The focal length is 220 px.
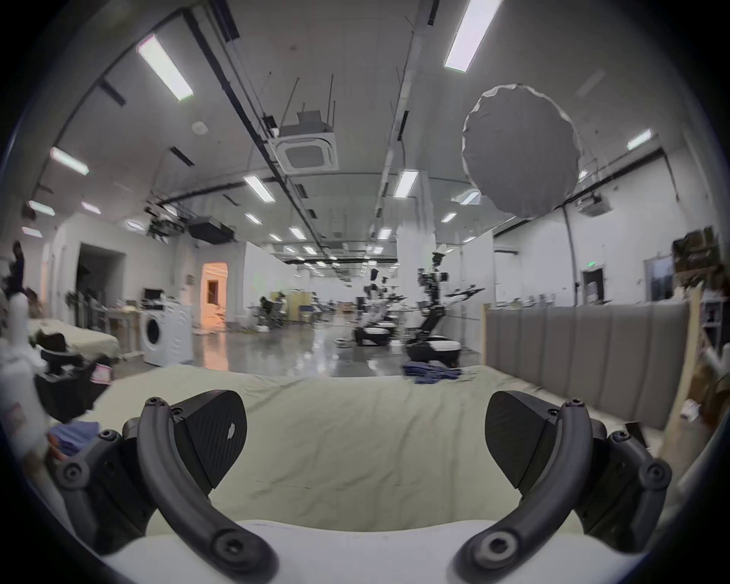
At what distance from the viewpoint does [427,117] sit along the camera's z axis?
4.04 metres

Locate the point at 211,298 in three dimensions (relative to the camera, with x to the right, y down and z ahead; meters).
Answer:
(-5.622, 0.211, 6.694)

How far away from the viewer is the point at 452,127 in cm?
427.2

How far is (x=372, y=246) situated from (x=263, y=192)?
5126mm

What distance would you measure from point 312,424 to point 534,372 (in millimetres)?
933

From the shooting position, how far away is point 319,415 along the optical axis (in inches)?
26.11

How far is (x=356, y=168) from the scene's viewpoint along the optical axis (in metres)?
6.39

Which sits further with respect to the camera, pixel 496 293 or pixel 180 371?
pixel 496 293

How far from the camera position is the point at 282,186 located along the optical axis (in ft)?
15.23

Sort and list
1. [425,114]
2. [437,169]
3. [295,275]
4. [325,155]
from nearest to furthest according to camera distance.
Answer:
[325,155] < [425,114] < [437,169] < [295,275]

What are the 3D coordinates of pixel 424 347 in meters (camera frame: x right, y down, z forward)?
(0.742, 0.681, 2.573)

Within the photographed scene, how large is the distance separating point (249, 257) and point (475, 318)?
723.1cm

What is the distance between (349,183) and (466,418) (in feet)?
26.20

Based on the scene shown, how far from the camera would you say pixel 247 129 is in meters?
2.54

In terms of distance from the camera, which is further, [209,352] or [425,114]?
[425,114]

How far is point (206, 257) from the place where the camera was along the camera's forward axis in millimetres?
6719

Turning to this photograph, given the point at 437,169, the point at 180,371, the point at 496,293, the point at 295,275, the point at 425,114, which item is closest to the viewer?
the point at 180,371

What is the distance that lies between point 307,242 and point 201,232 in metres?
4.21

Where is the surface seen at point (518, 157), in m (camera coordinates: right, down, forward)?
(0.902, -0.797, 0.897)

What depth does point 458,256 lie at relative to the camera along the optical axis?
12.022 feet

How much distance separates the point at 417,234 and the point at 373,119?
374.7 cm

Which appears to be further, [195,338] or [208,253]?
[208,253]

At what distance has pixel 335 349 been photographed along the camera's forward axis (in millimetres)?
4112
